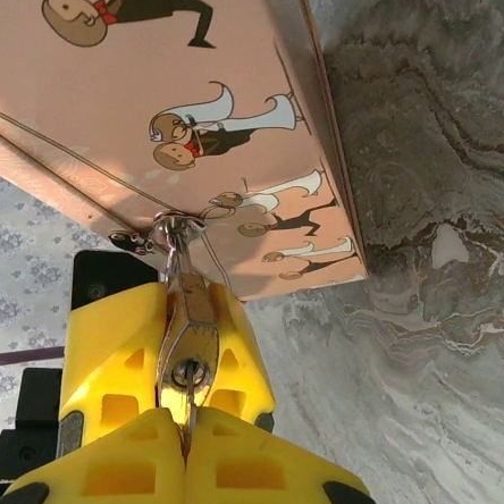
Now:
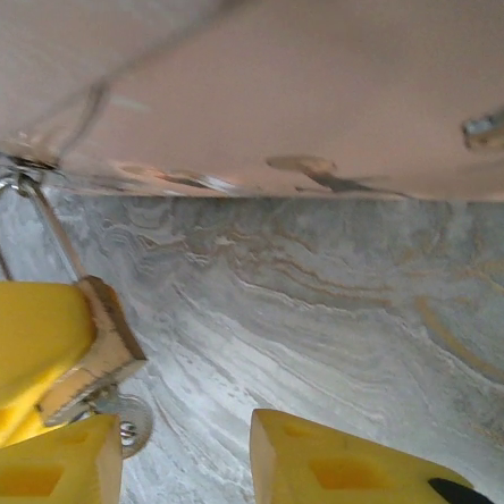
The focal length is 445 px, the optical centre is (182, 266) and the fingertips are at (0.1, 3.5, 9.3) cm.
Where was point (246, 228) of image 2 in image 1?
out of view
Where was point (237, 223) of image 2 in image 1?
out of view
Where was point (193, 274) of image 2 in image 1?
[457, 363]
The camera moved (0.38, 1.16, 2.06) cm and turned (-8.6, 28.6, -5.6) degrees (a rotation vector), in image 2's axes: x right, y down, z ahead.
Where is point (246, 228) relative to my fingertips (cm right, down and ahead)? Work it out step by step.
Match in image 1: out of view, so can't triangulate
Estimated depth ~ 15.8 cm
Right of the camera = (x - centre x) * depth / focal length = (246 - 182) * 15.8 / 445 = 2.3 cm
Down from the camera = (y - centre y) * depth / focal length = (228 - 266) * 15.8 / 445 = -1.3 cm
From the fingertips = (right, down, depth) - fingertips = (2.3, -1.3, 15.8) - (0.1, 3.5, 9.3) = (2.2, -4.8, 6.5) cm
Is that point where the fingertips would close? no
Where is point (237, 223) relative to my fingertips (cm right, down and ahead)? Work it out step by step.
Match in image 1: out of view, so can't triangulate
Estimated depth ~ 16.2 cm
Right of the camera = (x - centre x) * depth / focal length = (237 - 182) * 16.2 / 445 = 2.0 cm
Down from the camera = (y - centre y) * depth / focal length = (223 - 266) * 16.2 / 445 = -1.6 cm
From the fingertips = (right, down, depth) - fingertips = (2.0, -1.6, 16.2) - (0.1, 3.5, 9.3) = (1.9, -5.1, 6.9) cm
Is that point where the fingertips would close? no
